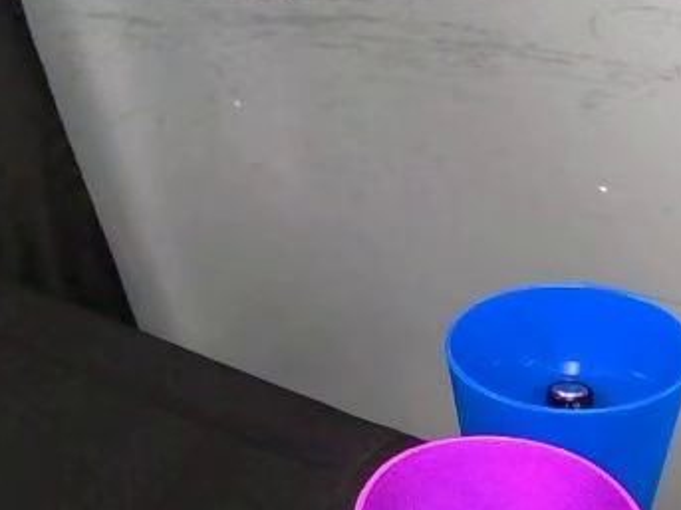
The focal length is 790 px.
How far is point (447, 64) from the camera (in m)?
0.653
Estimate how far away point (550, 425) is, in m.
0.180
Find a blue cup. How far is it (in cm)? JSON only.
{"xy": [531, 350], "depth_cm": 22.7}
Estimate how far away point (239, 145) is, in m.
0.834
